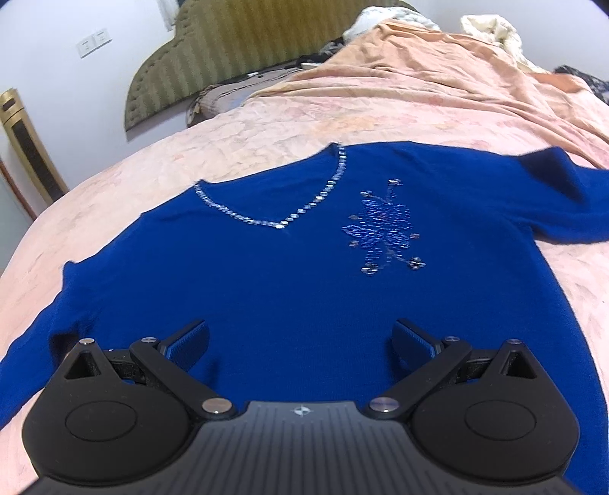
- Find the distance between the surface at x=483, y=137 and the camera.
Options: 0.290 m | 0.150 m
- 0.290 m
- Give me the depth of the surface at x=464, y=247.
Options: 1.394 m | 0.373 m | 0.721 m | 0.193 m
- 0.193 m
- quick check: the surface at x=426, y=32 or the surface at x=527, y=170 closer to cam?
Options: the surface at x=527, y=170 | the surface at x=426, y=32
- the surface at x=527, y=170
- Tell me the distance from the camera to the surface at x=319, y=345.
Options: 0.119 m | 0.169 m
- 0.169 m
- Which of these two is further from the camera: the surface at x=475, y=161, the surface at x=395, y=138?
Options: the surface at x=395, y=138 | the surface at x=475, y=161
- the surface at x=395, y=138
- what's the real distance the surface at x=475, y=161 to the surface at x=319, y=345
Options: 0.444 m | 0.257 m
- 0.257 m
